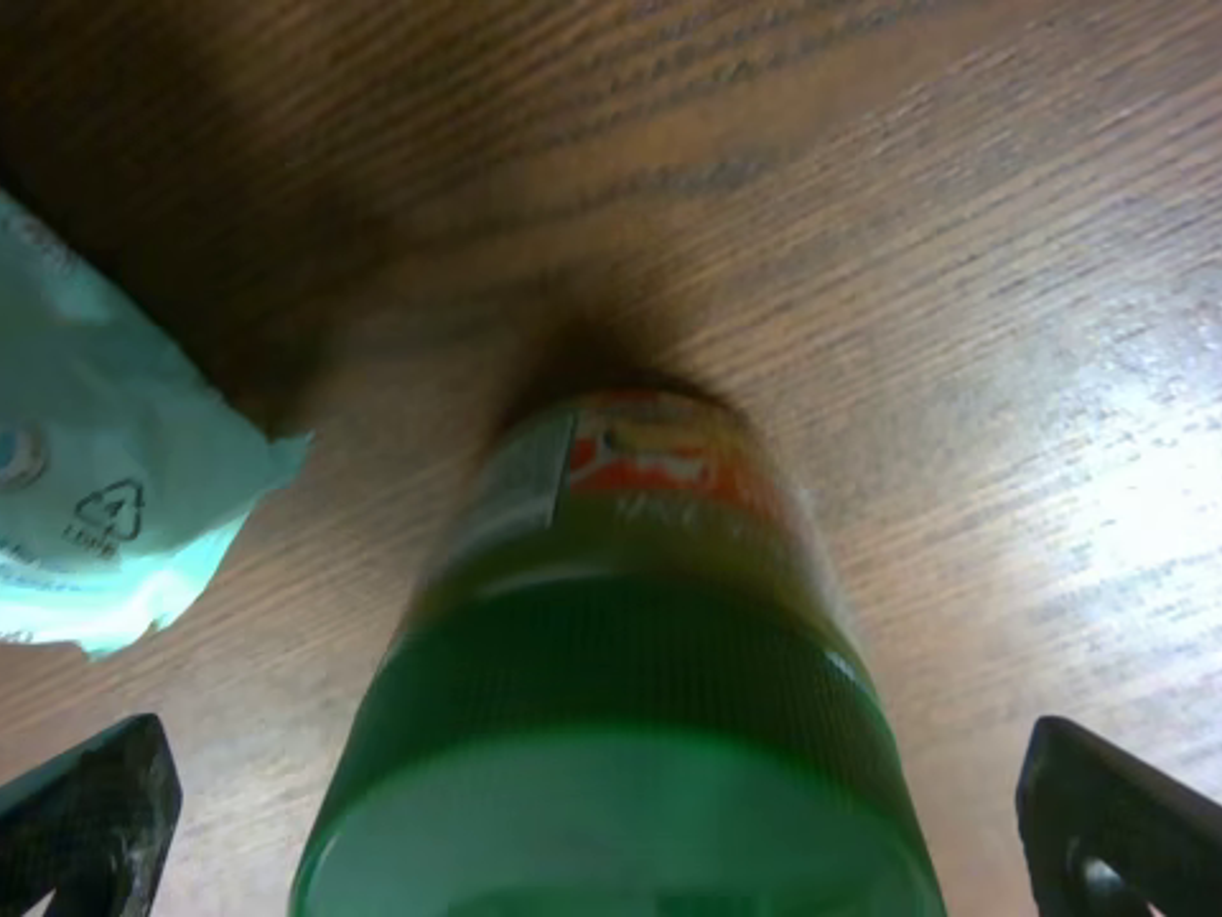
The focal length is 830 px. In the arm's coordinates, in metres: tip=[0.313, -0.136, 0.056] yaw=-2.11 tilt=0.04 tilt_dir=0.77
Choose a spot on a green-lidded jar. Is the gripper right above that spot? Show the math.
Green-lidded jar: at (619, 760)
Spot straight below the gripper: (618, 500)
Error right in the picture ~ 0.002 m
Error up in the picture ~ 0.019 m, ignoring height (the point only appears below the landing spot because of the viewpoint)
Picture right, in the arm's axes = (cos(yaw), sin(yaw)) = (cos(-2.11), sin(-2.11)) = (-0.513, -0.858)
Picture up, in the arm's axes = (-sin(yaw), cos(yaw)) = (0.858, -0.513)
Move = error right * picture right + error up * picture up = 0.002 * (-0.513, -0.858) + 0.019 * (0.858, -0.513) = (0.015, -0.011) m
Target = tip + move = (0.313, -0.136) + (0.015, -0.011) = (0.328, -0.147) m
Distance to move = sqrt(0.015**2 + (-0.011)**2) = 0.019 m
Lined up (within 0.02 m)? 0.019 < 0.02, so yes
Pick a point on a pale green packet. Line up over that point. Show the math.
Pale green packet: at (36, 472)
Spot straight below the gripper: (618, 500)
Error right in the picture ~ -0.082 m
Error up in the picture ~ 0.020 m
Picture right, in the arm's axes = (cos(yaw), sin(yaw)) = (cos(-2.11), sin(-2.11)) = (-0.513, -0.858)
Picture up, in the arm's axes = (-sin(yaw), cos(yaw)) = (0.858, -0.513)
Move = error right * picture right + error up * picture up = -0.082 * (-0.513, -0.858) + 0.020 * (0.858, -0.513) = (0.059, 0.060) m
Target = tip + move = (0.313, -0.136) + (0.059, 0.060) = (0.372, -0.076) m
Distance to move = sqrt(0.059**2 + 0.060**2) = 0.084 m
Lined up to begin with (within 0.02 m)? 0.084 >= 0.02, so no
